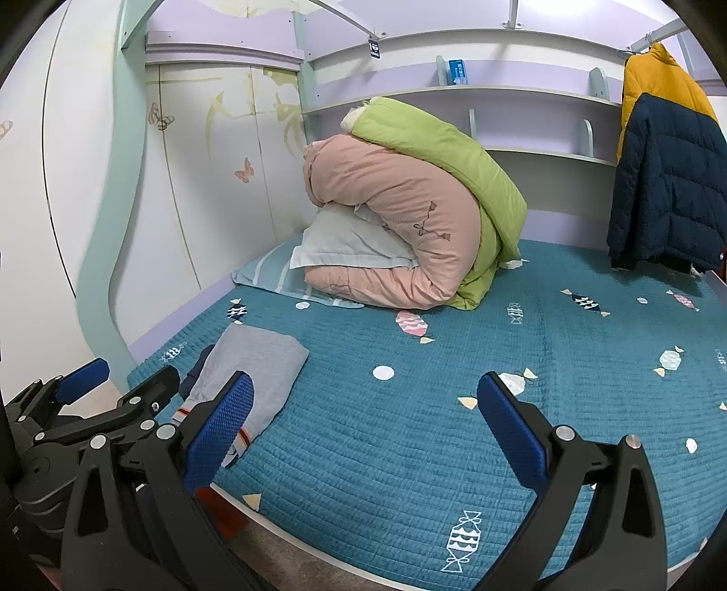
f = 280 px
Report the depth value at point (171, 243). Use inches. 27.6 in.
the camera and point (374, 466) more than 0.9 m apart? No.
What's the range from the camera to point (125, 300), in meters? 0.577 m.
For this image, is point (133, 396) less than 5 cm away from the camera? No.
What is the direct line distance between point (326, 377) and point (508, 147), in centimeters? 98.4 cm.
